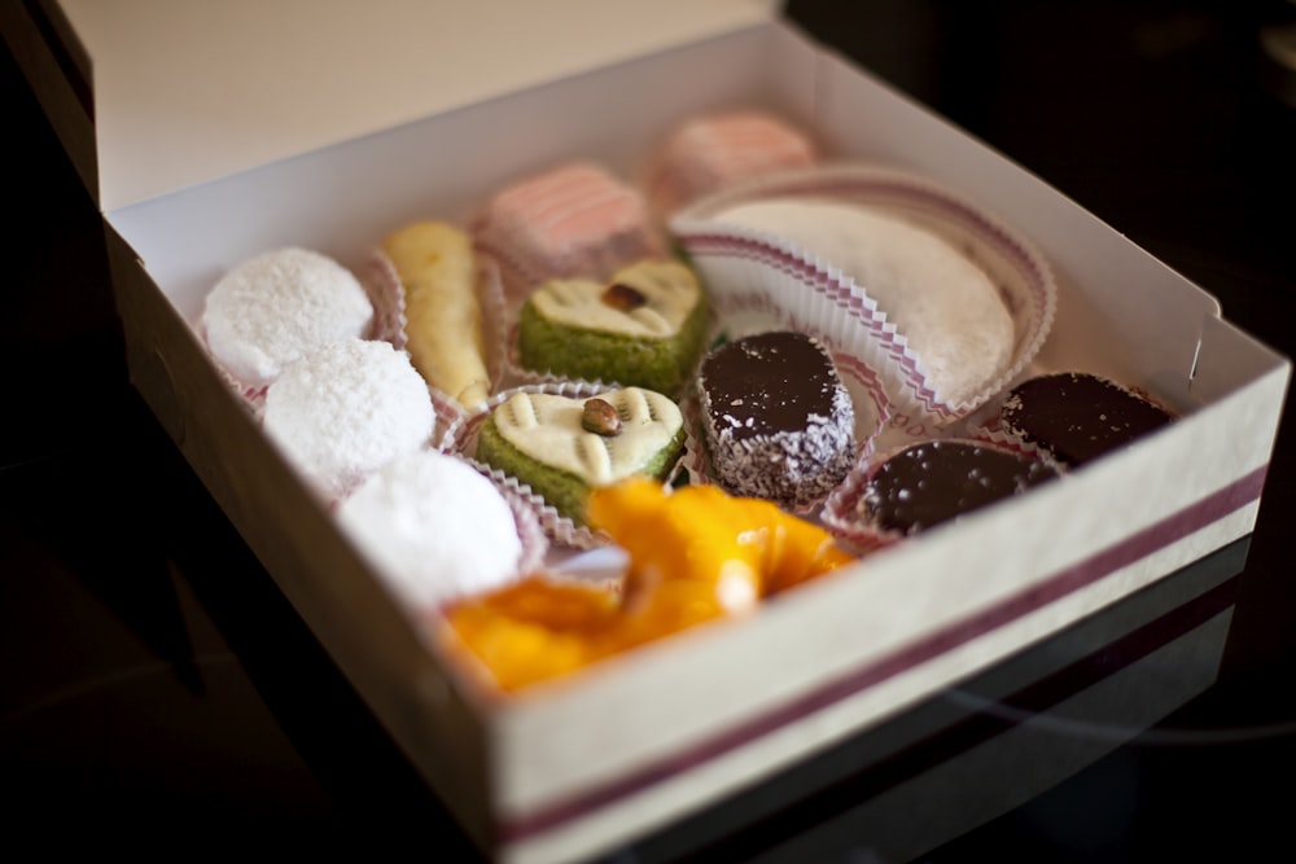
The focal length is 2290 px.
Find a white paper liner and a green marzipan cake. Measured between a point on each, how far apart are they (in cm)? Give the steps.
White paper liner: at (844, 303), depth ≈ 52.1 cm
Green marzipan cake: at (569, 439), depth ≈ 48.7 cm
Gap across the image ≈ 6.9 cm
Depth gap = 52.1 − 48.7 = 3.4 cm
Straight-line distance = √(gap across the image² + depth gap²) = √(6.9² + 3.4²) = 7.7 cm
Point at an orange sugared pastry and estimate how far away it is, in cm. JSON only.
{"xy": [659, 578], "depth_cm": 43.5}
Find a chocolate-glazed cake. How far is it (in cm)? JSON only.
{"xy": [945, 483], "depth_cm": 46.8}
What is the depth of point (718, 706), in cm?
40.0
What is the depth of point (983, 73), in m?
0.665
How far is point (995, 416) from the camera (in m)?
0.510
